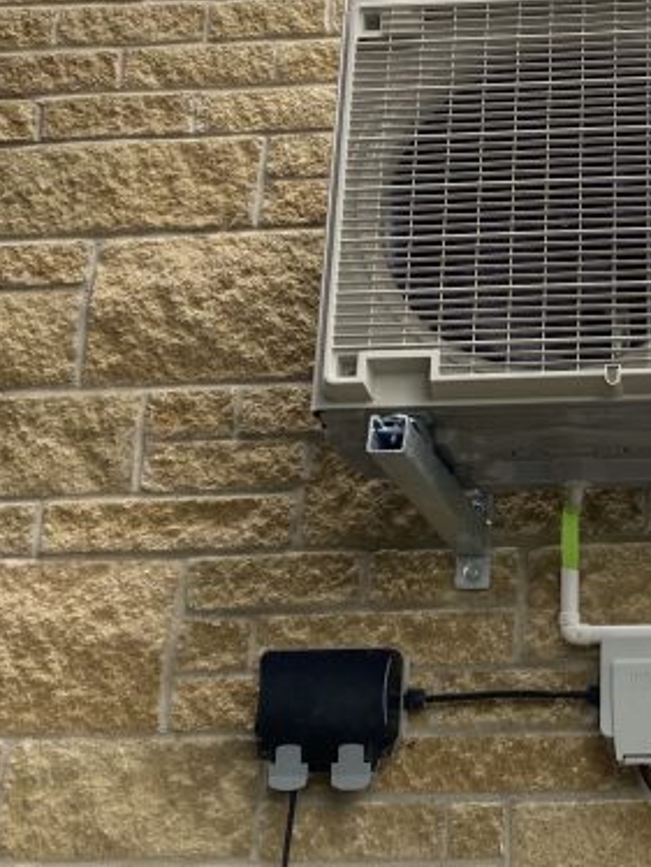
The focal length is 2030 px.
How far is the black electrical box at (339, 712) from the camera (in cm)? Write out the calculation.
Edge pixels: (254, 720), (403, 720)
Actual size ≈ 21.0 cm
Size in pixels = 403 − 254 = 149 px
Depth = focal length × actual size / size in pixels = 2030 × 21.0 / 149 = 286.1 cm
